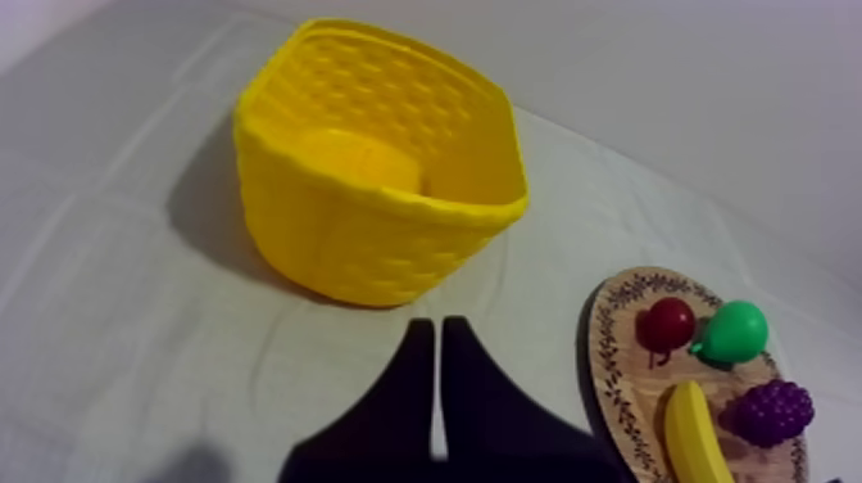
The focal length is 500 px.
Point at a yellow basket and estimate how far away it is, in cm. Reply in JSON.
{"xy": [388, 158], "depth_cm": 47.9}
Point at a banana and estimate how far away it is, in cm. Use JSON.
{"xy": [689, 460], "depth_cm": 32.3}
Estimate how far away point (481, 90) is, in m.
0.438
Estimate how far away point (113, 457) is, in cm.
21.3
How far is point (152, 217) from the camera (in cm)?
34.2
